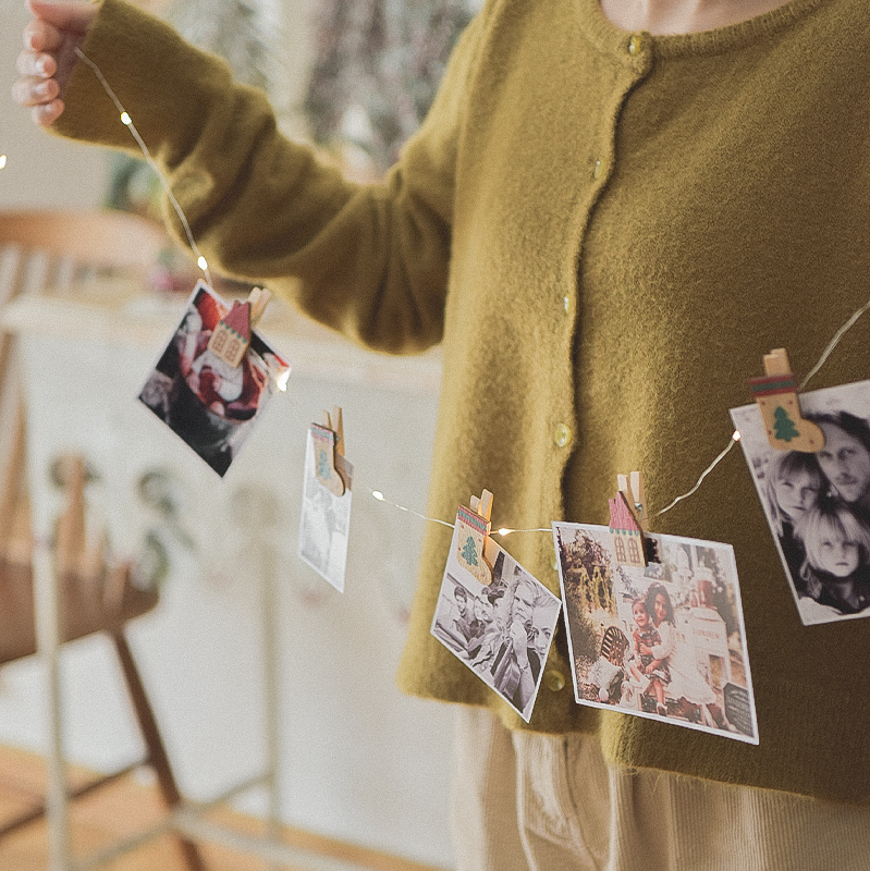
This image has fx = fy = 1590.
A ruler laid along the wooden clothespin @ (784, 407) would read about 5 cm.
